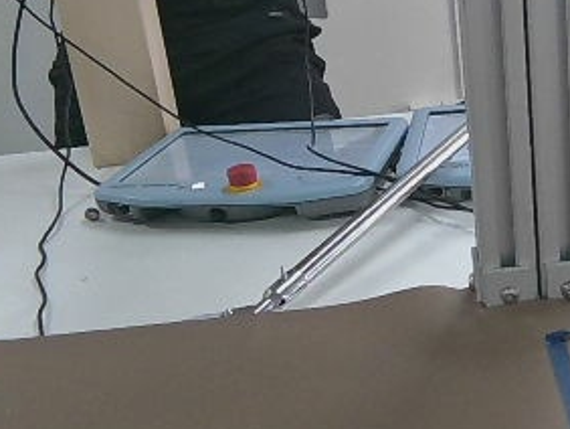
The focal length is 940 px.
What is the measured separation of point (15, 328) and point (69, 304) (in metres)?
0.049

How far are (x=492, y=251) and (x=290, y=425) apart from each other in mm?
141

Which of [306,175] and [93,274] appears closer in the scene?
[93,274]

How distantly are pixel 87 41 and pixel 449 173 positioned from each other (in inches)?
18.78

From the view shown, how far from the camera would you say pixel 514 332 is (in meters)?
0.484

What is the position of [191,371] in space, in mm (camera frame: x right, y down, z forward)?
(-48, 81, 503)

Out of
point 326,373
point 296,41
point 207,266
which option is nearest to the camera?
point 326,373

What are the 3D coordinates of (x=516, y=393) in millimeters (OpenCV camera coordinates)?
(109, 84, 437)

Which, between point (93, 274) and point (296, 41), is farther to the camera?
point (296, 41)

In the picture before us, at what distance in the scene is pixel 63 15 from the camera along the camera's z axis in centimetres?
111.4

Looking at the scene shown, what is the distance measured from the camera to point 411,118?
111.7 cm

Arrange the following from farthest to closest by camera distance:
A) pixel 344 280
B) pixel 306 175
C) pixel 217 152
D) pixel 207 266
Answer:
pixel 217 152 > pixel 306 175 > pixel 207 266 > pixel 344 280

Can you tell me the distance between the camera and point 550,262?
1.607 feet

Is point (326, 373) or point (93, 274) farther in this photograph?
point (93, 274)

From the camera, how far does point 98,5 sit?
3.641 ft

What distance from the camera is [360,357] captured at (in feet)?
1.598

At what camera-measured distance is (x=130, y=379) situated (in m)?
0.507

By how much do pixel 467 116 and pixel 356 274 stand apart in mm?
354

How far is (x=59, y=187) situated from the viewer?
3.647 ft

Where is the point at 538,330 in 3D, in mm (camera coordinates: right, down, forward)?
(132, 61, 482)

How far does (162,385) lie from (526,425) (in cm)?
18.7

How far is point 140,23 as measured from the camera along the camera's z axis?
1119mm

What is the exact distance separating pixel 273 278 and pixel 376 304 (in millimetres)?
302
